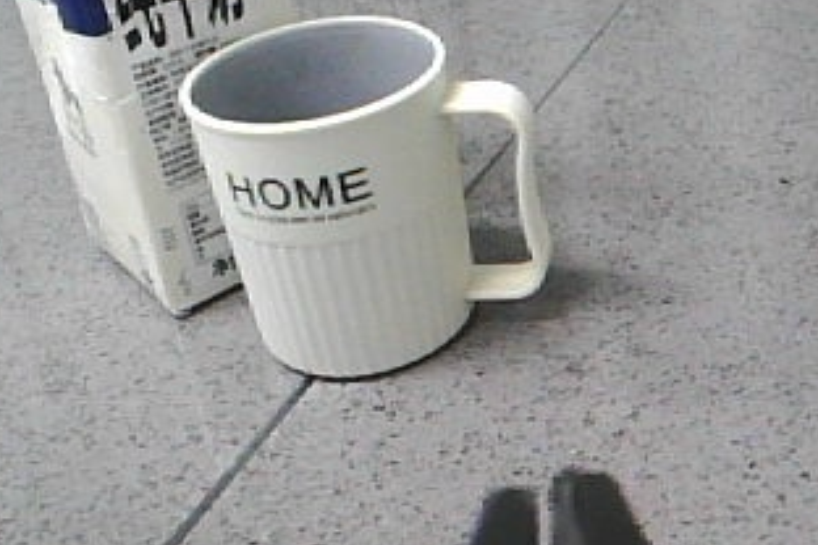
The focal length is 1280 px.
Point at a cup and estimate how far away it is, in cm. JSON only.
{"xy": [323, 155], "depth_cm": 35.3}
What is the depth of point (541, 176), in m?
0.511
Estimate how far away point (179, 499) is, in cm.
37.3
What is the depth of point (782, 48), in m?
0.580
